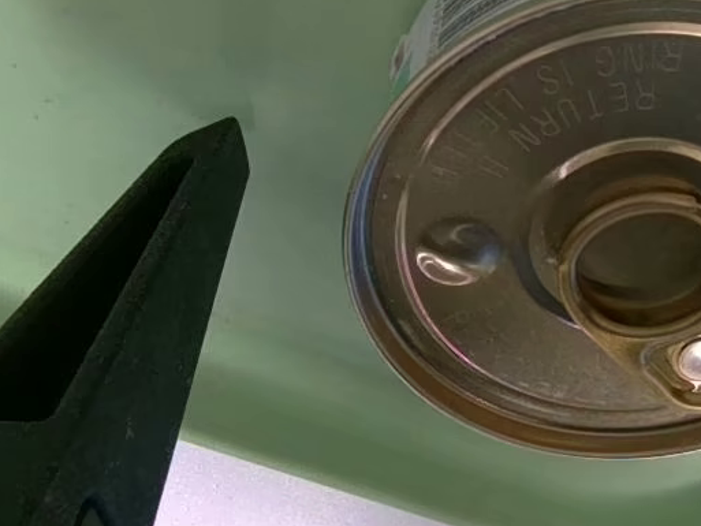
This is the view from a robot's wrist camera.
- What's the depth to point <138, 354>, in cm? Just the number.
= 9.0
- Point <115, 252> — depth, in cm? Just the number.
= 9.7
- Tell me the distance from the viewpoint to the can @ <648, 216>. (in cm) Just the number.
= 9.4
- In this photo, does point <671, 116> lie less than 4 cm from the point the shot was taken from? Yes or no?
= No
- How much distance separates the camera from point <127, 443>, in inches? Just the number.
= 3.4
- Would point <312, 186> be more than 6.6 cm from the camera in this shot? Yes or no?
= Yes
